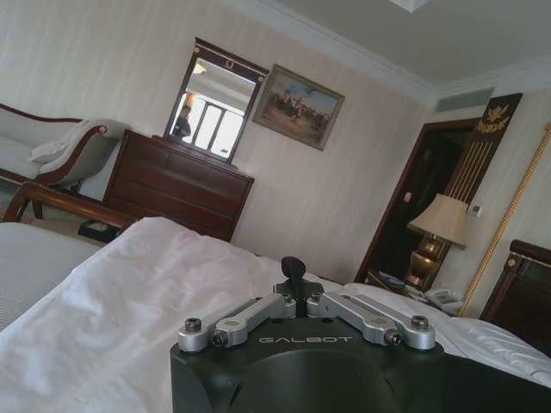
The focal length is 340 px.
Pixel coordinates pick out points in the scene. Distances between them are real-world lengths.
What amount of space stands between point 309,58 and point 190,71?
1.186 metres

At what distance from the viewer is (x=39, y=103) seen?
308.8 centimetres

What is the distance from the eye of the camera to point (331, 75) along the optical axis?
3481 mm

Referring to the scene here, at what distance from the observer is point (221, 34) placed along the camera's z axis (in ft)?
10.616

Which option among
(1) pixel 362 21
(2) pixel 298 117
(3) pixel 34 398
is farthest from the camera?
(2) pixel 298 117

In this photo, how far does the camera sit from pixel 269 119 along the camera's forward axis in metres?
3.454

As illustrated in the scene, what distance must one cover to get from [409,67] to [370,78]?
39.1cm

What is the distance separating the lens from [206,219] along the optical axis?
10.034 ft

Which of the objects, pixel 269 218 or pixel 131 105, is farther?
pixel 269 218

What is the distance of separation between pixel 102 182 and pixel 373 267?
2953mm

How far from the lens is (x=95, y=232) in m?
2.570

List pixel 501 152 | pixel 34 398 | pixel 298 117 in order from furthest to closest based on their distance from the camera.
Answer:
1. pixel 298 117
2. pixel 501 152
3. pixel 34 398

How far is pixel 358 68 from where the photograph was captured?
3.510 m

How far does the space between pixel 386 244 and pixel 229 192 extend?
6.212ft

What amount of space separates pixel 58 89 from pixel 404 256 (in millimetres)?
3792

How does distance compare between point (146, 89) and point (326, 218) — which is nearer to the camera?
point (146, 89)

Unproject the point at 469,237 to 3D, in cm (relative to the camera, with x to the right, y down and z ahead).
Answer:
(145.6, 19.5, 255.6)

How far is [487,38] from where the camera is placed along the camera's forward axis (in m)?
2.494

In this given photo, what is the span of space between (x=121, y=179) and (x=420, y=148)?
299.4cm

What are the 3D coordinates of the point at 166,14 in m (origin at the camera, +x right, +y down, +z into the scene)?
(-1.029, -1.834, 3.124)

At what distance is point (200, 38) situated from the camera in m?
3.208

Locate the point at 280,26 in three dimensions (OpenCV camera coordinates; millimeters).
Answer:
(28, -1816, 3304)

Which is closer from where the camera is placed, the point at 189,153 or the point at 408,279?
the point at 408,279
